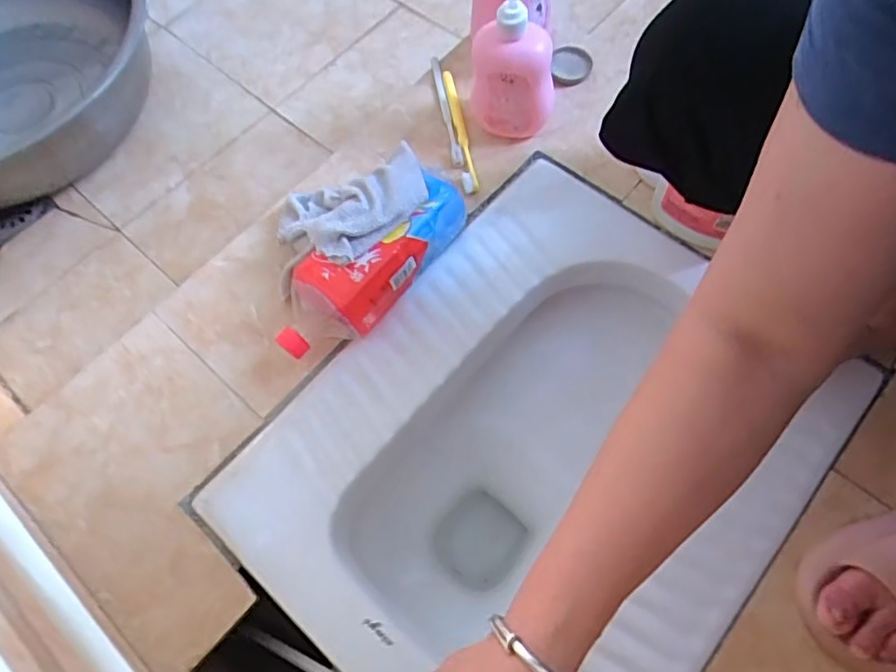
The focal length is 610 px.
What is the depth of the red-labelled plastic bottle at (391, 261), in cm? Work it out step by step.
Edges: (449, 182), (282, 349)
True size across the view ≈ 23.0 cm
Apparent size = √((449 - 282)² + (349 - 182)²) = 236 px
Depth = focal length × true size / apparent size = 610 × 23.0 / 236 = 59.4 cm
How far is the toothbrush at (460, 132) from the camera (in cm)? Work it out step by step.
Edges: (446, 70), (473, 194)
True size across the view ≈ 14.5 cm
Apparent size = √((473 - 446)² + (194 - 70)²) = 127 px
Depth = focal length × true size / apparent size = 610 × 14.5 / 127 = 69.6 cm
